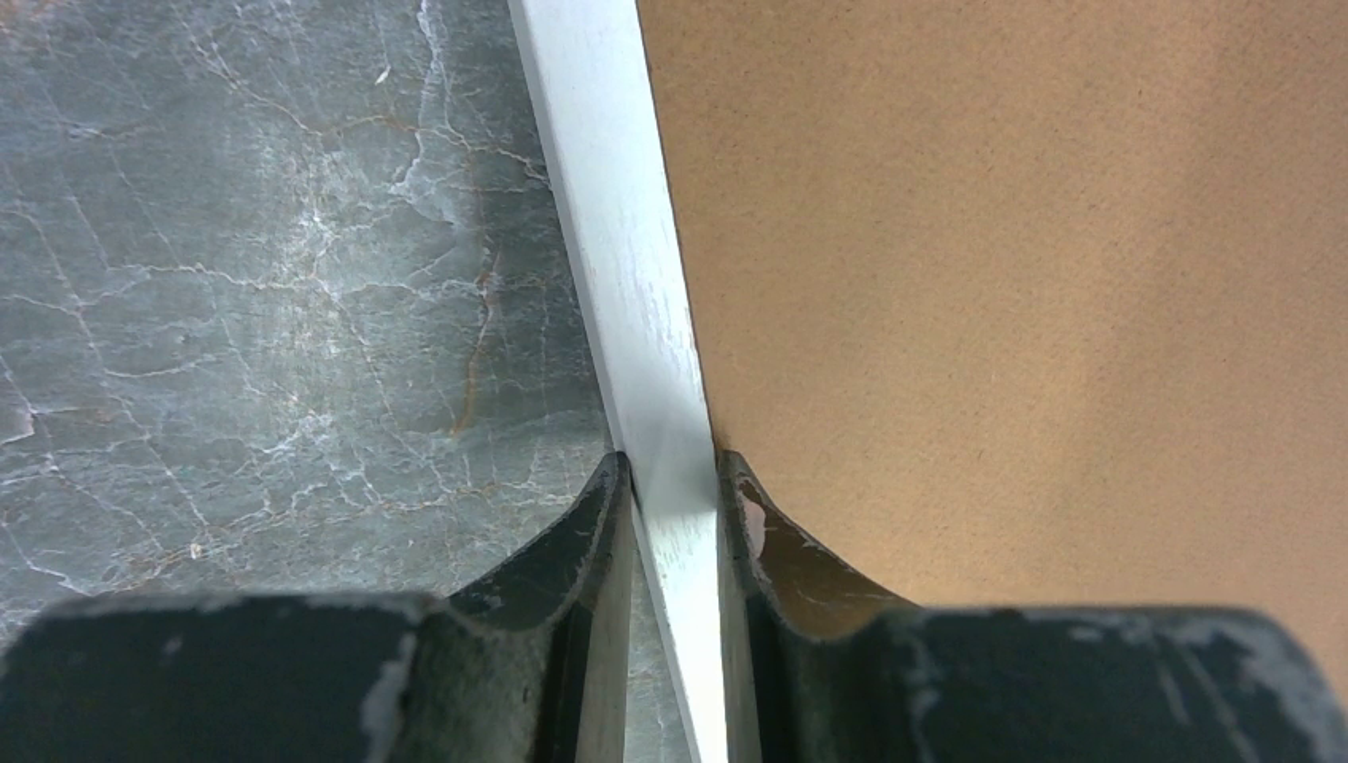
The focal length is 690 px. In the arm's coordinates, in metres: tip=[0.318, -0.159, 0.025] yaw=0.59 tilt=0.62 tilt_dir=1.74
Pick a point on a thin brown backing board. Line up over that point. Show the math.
Thin brown backing board: at (1013, 191)
Going straight down, the gripper lands at: (654, 436)
Offset right in the image ≈ 0.077 m
Offset up in the image ≈ 0.057 m
Image right, in the arm's axes = (cos(yaw), sin(yaw)) = (cos(0.59), sin(0.59)) = (0.831, 0.556)
Image up, in the arm's axes = (-sin(yaw), cos(yaw)) = (-0.556, 0.831)
Move = offset right * image right + offset up * image up = 0.077 * (0.831, 0.556) + 0.057 * (-0.556, 0.831) = (0.032, 0.090) m
Target = tip + move = (0.318, -0.159) + (0.032, 0.090) = (0.350, -0.069) m
Distance to move = sqrt(0.032^2 + 0.090^2) = 0.096 m
Lined up before the move (within 0.02 m)? 0.096 >= 0.02, so no
